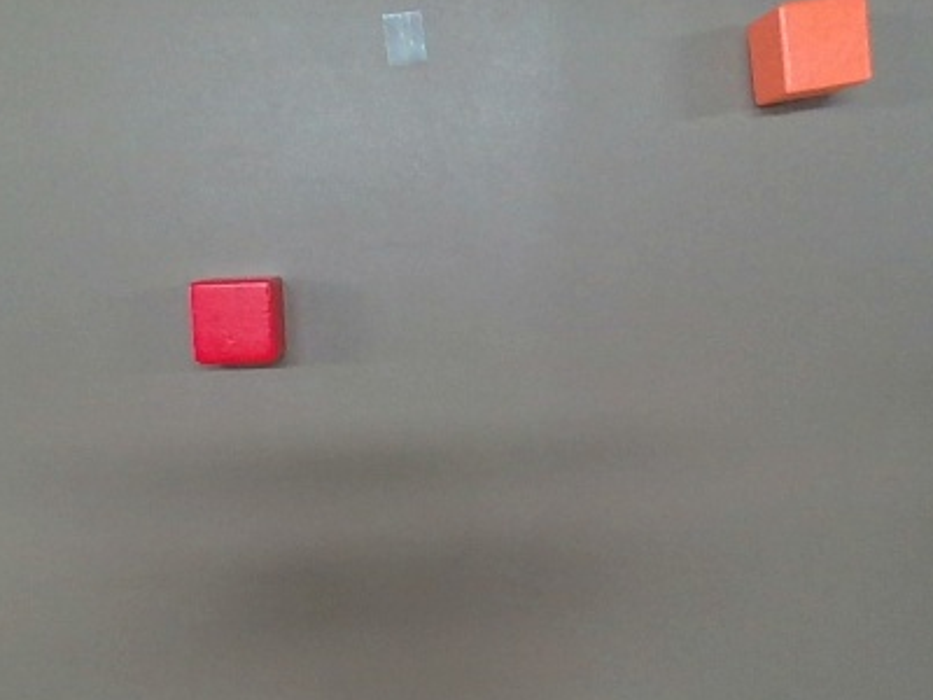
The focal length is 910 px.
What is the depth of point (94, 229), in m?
0.570
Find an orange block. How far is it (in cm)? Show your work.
Position in the image: (812, 43)
Edge pixels: (803, 1), (818, 93)
Size in the image = sqrt((818 - 803)^2 + (93 - 1)^2) = 93 px
Actual size: about 5.1 cm
Depth = focal length * actual size / size in the image = 910 * 5.1 / 93 = 49.9 cm
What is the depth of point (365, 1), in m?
0.544
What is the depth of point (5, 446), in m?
0.597
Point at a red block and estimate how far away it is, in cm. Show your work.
Position in the image: (236, 311)
Edge pixels: (192, 322), (283, 322)
Size in the image = 283 - 192 = 91 px
Actual size: about 5.4 cm
Depth = focal length * actual size / size in the image = 910 * 5.4 / 91 = 54.0 cm
